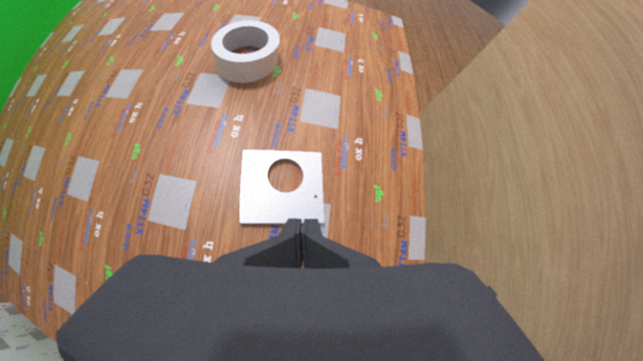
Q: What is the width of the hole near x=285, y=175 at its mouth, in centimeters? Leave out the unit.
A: 4.8
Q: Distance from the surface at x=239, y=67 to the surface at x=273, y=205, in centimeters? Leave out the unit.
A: 20.9
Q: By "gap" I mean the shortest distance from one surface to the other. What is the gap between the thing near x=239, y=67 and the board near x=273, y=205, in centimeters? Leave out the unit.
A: 12.6
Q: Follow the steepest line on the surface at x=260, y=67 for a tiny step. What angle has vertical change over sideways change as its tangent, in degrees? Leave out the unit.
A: 90
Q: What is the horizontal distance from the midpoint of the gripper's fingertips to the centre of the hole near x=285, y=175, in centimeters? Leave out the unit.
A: 9.3
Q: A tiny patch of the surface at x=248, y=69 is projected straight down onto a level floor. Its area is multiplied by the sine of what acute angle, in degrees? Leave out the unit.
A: 0
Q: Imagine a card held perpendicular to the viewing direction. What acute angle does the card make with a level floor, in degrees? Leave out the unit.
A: 22
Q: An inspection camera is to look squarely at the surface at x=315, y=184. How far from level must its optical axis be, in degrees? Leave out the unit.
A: 90
